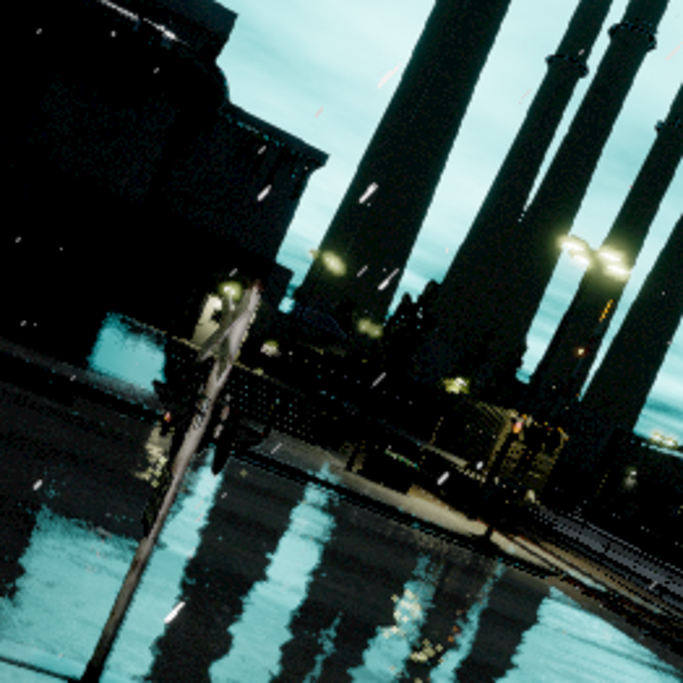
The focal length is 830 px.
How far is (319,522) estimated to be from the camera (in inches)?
668

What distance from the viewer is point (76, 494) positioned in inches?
431

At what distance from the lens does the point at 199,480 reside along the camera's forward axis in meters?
15.8

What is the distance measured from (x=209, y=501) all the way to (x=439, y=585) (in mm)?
4920

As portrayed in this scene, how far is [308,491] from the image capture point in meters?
20.8

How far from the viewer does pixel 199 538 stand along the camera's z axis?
37.6 ft

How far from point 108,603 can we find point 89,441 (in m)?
7.73

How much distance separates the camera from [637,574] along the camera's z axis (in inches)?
1537

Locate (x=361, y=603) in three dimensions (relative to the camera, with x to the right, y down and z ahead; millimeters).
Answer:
(264, 3905, 11826)

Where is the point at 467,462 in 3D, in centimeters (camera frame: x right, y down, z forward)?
(472, 490, 3202)

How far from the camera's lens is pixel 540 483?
103 ft

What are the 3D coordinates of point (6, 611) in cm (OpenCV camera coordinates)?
(-277, 225, 642)

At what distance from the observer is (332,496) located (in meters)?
21.7

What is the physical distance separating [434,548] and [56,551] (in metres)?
13.5

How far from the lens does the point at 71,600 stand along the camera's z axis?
7.23m
